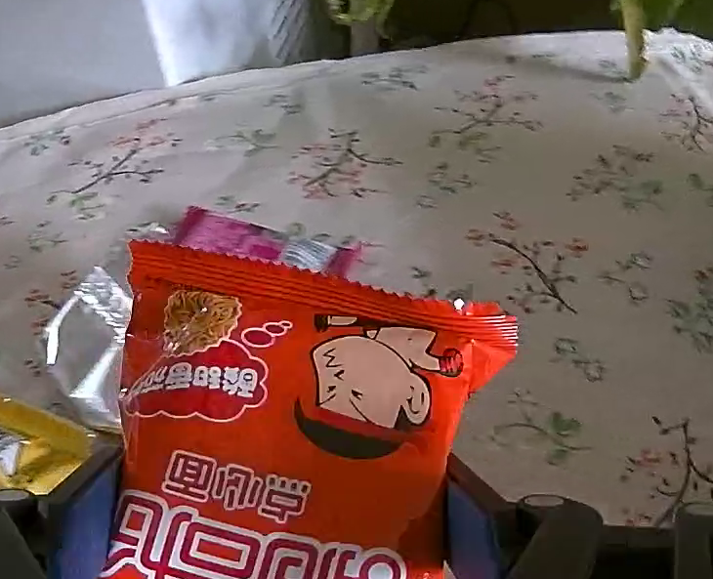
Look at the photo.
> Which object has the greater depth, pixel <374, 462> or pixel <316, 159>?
Pixel <316, 159>, it's more distant.
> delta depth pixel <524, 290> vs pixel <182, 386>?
Pixel <524, 290> is 16.0 centimetres farther back.
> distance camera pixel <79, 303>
Somewhere near 26.2 centimetres.
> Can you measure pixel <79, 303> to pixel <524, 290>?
They're about 17.8 centimetres apart.
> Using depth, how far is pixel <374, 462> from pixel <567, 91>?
About 32.3 centimetres apart.
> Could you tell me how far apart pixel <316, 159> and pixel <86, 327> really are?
About 15.3 centimetres, straight-line.
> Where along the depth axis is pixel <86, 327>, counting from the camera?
Approximately 25.6 centimetres.
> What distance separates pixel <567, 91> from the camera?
The camera is 39.2 centimetres from pixel <567, 91>.
